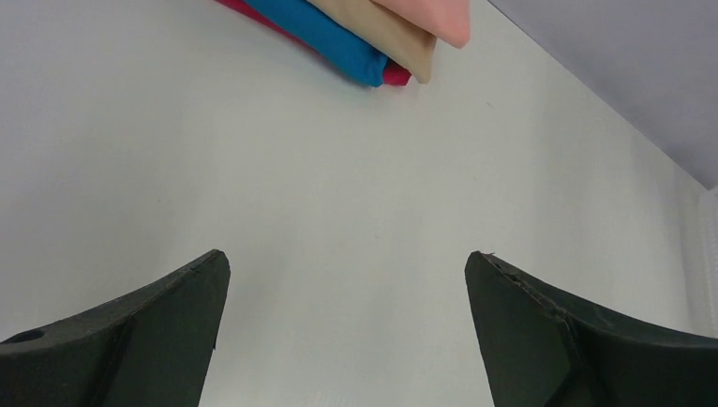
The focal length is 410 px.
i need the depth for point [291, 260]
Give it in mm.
I'd say 313 millimetres.

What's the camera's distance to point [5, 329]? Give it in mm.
220 millimetres or so.

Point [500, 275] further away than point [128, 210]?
no

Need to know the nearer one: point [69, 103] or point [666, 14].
Point [69, 103] is nearer the lens.

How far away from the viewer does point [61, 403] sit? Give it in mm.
I'd say 62 millimetres.

